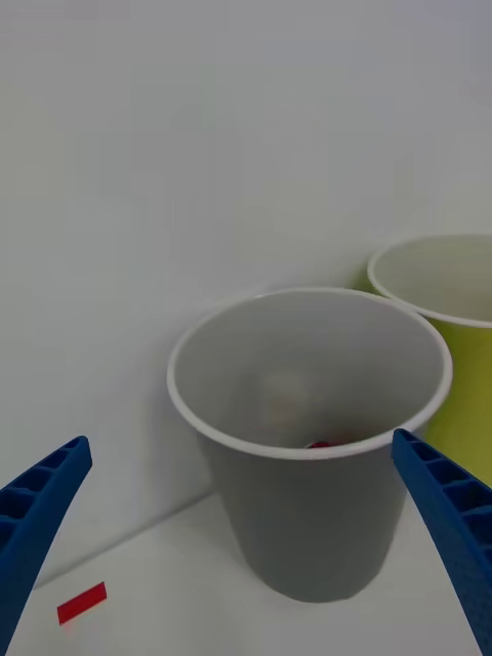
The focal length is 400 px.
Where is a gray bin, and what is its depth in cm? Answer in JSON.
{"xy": [309, 523], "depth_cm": 28.0}
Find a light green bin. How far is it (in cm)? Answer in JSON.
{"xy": [472, 378], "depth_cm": 34.6}
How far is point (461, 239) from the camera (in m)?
0.463
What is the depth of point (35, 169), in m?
0.270
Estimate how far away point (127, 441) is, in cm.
39.1
